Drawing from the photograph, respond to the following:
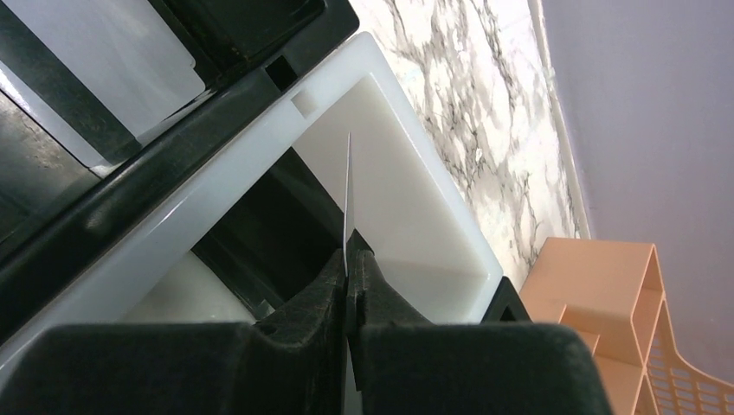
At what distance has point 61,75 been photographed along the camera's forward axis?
125mm

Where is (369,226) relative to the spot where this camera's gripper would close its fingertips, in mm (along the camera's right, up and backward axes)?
(6, 10, -29)

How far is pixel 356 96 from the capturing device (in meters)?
0.123

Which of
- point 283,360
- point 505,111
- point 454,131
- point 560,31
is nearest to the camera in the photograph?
point 283,360

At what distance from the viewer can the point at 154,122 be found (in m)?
0.143

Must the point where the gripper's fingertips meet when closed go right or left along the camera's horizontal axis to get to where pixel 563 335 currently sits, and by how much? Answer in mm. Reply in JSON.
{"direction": "right", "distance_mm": 24}

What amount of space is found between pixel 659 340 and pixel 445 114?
1.065 feet

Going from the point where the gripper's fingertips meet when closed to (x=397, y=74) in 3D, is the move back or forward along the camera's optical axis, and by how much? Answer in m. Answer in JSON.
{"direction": "forward", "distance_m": 0.084}

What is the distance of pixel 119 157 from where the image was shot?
0.135m

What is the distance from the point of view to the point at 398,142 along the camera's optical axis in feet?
0.420

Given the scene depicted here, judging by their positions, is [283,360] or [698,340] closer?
[283,360]

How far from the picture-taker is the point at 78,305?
6.9 cm

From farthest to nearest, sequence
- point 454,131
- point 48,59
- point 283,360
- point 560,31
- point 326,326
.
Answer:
point 560,31
point 454,131
point 48,59
point 326,326
point 283,360

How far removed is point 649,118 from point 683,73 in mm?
47

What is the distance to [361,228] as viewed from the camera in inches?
7.19

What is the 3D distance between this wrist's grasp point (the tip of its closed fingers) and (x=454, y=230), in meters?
0.041

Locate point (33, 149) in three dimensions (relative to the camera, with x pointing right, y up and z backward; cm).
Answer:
(-11.1, 2.0, -12.2)

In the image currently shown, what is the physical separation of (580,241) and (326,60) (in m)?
0.334

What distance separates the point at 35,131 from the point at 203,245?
0.218ft

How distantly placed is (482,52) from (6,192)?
296 millimetres

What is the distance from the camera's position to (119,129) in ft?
0.444

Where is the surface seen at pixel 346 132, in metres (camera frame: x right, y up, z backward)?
(-0.009, 0.029, -0.140)

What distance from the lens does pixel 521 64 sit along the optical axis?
337 millimetres

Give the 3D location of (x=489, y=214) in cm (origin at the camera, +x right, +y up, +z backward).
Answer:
(9.7, -0.4, -30.6)

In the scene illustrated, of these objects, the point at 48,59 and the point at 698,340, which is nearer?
the point at 48,59

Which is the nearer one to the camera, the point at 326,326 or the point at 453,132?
the point at 326,326

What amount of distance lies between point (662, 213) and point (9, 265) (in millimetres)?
504
